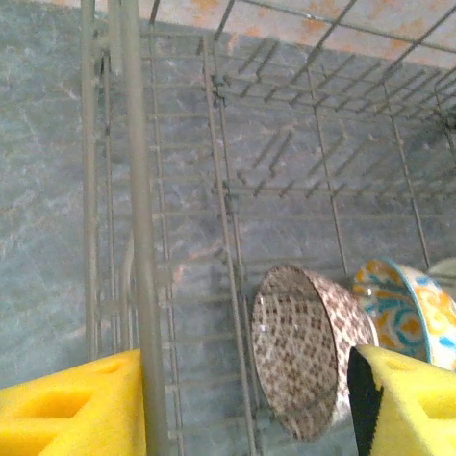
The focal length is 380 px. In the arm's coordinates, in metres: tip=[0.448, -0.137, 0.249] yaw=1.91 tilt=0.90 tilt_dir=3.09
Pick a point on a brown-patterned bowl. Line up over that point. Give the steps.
Brown-patterned bowl: at (307, 320)
Going straight down, the gripper lands at: (128, 367)
Gap right in the image ≈ 0.137 m
Gap up in the image ≈ 0.036 m
Image right, in the arm's axes = (cos(yaw), sin(yaw)) = (cos(1.91), sin(1.91)) = (-0.333, 0.943)
Image up, in the arm's axes = (-sin(yaw), cos(yaw)) = (-0.943, -0.333)
Move = gap right * image right + gap up * image up = 0.137 * (-0.333, 0.943) + 0.036 * (-0.943, -0.333) = (-0.080, 0.117) m
Target = tip + move = (0.448, -0.137) + (-0.080, 0.117) = (0.368, -0.020) m
Distance to move = sqrt((-0.080)^2 + 0.117^2) = 0.142 m
Lined up before the move (within 0.02 m)? 0.142 >= 0.02, so no
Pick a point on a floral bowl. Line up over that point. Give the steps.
Floral bowl: at (410, 320)
Going straight down, the gripper lands at: (128, 367)
Gap right in the image ≈ 0.230 m
Gap up in the image ≈ 0.036 m
Image right, in the arm's axes = (cos(yaw), sin(yaw)) = (cos(1.91), sin(1.91)) = (-0.333, 0.943)
Image up, in the arm's axes = (-sin(yaw), cos(yaw)) = (-0.943, -0.333)
Move = gap right * image right + gap up * image up = 0.230 * (-0.333, 0.943) + 0.036 * (-0.943, -0.333) = (-0.111, 0.205) m
Target = tip + move = (0.448, -0.137) + (-0.111, 0.205) = (0.337, 0.068) m
Distance to move = sqrt((-0.111)^2 + 0.205^2) = 0.233 m
Lined up before the move (within 0.02 m)? 0.233 >= 0.02, so no
